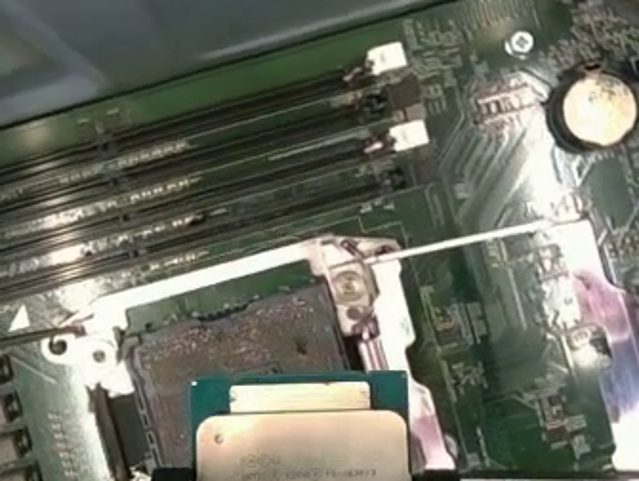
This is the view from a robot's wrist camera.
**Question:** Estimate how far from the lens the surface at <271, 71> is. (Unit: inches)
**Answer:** 8.2 inches

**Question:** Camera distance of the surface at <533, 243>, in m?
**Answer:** 0.214 metres

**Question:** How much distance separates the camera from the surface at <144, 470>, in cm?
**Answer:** 20.6 centimetres

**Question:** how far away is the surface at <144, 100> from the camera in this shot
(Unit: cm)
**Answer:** 20.6 centimetres

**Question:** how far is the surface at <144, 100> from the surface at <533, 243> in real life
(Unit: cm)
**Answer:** 11.5 centimetres

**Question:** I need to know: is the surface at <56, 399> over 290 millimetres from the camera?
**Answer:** No

